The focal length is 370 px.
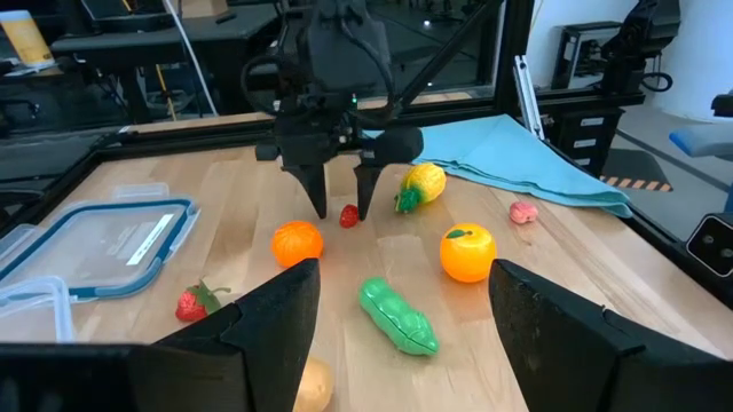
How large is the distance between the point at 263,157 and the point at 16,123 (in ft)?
12.352

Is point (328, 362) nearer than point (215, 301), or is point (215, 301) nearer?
point (328, 362)

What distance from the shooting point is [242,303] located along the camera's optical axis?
0.073m

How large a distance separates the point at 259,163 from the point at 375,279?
0.346 meters

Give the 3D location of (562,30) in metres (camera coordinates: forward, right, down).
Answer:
(3.053, 1.605, -1.491)

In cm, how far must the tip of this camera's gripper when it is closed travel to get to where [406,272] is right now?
26.5

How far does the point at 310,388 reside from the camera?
0.241m

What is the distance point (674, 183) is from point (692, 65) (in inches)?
52.03

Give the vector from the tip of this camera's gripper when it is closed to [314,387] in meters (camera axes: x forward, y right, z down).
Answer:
(0.132, -0.046, 0.097)

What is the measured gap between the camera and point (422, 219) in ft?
1.452

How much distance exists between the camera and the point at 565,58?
3.140 m

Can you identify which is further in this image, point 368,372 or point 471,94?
point 471,94

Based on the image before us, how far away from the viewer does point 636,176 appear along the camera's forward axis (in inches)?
83.06

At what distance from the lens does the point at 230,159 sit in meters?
0.608

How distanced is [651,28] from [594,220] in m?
0.431

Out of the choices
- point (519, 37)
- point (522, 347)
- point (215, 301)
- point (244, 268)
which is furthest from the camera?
point (519, 37)

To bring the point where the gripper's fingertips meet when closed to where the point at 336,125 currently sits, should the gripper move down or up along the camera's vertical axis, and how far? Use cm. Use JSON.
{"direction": "up", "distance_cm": 9.8}

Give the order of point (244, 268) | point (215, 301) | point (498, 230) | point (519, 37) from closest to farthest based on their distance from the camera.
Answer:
point (215, 301)
point (244, 268)
point (498, 230)
point (519, 37)

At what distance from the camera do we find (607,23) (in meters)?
2.887

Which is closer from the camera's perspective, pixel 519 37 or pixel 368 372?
pixel 368 372

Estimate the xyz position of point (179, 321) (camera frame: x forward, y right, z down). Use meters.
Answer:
(0.332, -0.172, 0.101)

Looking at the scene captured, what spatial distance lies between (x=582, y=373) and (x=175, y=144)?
704 millimetres

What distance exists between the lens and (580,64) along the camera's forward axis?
10.286 ft

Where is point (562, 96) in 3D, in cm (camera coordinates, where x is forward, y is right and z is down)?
(71.8, 37.7, -22.0)

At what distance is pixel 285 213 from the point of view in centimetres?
47.0

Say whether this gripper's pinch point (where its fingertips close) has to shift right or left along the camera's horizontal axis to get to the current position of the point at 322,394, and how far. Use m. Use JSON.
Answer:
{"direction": "left", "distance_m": 0.041}

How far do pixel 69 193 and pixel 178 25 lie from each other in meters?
0.518
